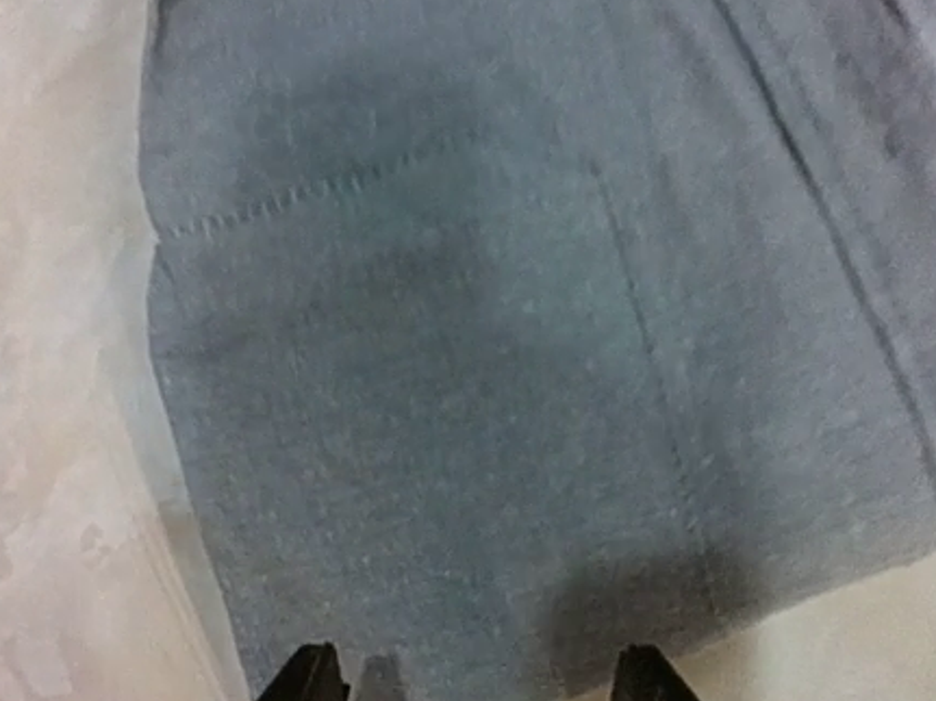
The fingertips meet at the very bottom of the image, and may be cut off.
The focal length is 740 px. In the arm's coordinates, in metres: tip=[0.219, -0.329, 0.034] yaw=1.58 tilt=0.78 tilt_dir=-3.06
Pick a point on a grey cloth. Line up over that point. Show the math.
Grey cloth: at (661, 202)
Spot straight below the gripper: (487, 662)
Error right in the picture ≈ 0.030 m
Error up in the picture ≈ 0.075 m
Picture right, in the arm's axes = (cos(yaw), sin(yaw)) = (cos(1.58), sin(1.58)) = (-0.009, 1.000)
Picture up, in the arm's axes = (-sin(yaw), cos(yaw)) = (-1.000, -0.009)
Move = error right · picture right + error up · picture up = 0.030 · (-0.009, 1.000) + 0.075 · (-1.000, -0.009) = (-0.075, 0.029) m
New position = tip + move = (0.219, -0.329) + (-0.075, 0.029) = (0.144, -0.300) m
Distance to move = √((-0.075)² + 0.029²) = 0.080 m
Lined up already (within 0.02 m)? 0.080 ≥ 0.02, so no
